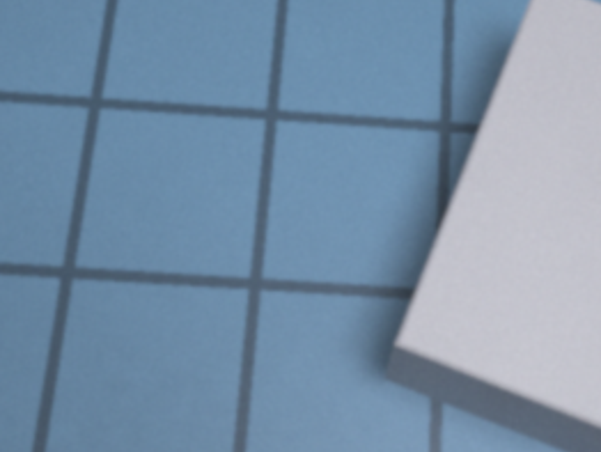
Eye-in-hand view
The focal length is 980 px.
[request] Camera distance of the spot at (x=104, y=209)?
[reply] 277 millimetres
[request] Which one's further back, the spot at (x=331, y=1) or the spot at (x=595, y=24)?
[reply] the spot at (x=331, y=1)
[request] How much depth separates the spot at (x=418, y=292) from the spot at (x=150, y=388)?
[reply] 44 millimetres
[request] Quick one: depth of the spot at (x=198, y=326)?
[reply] 266 millimetres
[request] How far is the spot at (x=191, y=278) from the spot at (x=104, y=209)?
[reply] 32 millimetres
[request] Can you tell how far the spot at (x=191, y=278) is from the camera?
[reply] 270 millimetres
